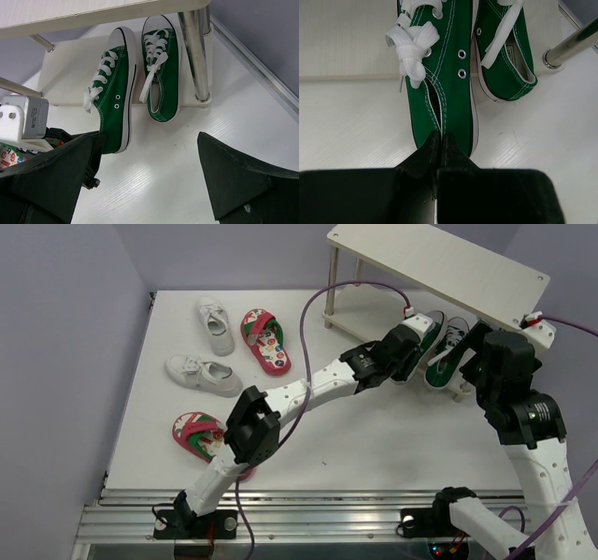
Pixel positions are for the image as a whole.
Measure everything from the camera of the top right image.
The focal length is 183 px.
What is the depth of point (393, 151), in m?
0.29
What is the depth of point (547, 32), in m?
0.27
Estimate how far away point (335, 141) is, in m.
0.29
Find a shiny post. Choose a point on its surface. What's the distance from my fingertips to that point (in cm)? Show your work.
Where the fingertips would meet: at (442, 134), depth ≈ 14.9 cm
Shiny post: at (570, 46), depth ≈ 21.7 cm
Forward = object depth − fingertip depth = 21.7 − 14.9 = 6.8 cm
Right of the fingertips ≈ 15.0 cm
Down from the fingertips ≈ -9.8 cm
Straight-line distance = √(forward² + right² + down²) = √(6.8² + 15.0² + (-9.8)²) = 19.2 cm
